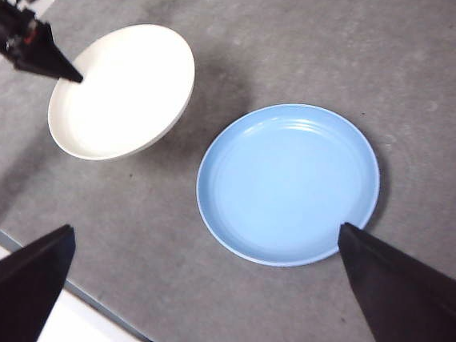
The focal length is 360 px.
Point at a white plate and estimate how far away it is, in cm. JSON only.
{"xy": [131, 97], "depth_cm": 45.4}
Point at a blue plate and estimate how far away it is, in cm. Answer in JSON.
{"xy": [290, 173], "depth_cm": 42.2}
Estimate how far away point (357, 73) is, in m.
0.469
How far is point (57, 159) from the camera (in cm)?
56.5
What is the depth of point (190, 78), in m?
0.404
